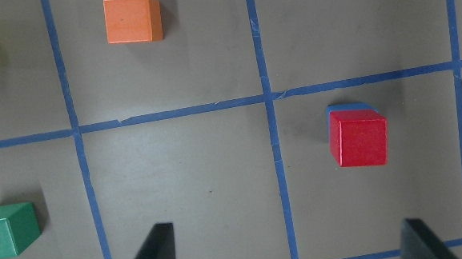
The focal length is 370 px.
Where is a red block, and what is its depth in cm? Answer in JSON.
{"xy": [358, 133], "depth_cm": 37.6}
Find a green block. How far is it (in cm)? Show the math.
Location: (20, 231)
Opposite edges: (20, 203), (20, 253)
Apparent span = 253 - 203 = 50 px
Physical span ≈ 6.1 cm
Distance = focal length * physical span / apparent span = 370 * 6.1 / 50 = 45.1 cm
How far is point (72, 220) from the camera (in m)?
0.488
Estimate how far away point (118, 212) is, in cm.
48.8
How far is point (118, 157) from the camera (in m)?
0.476
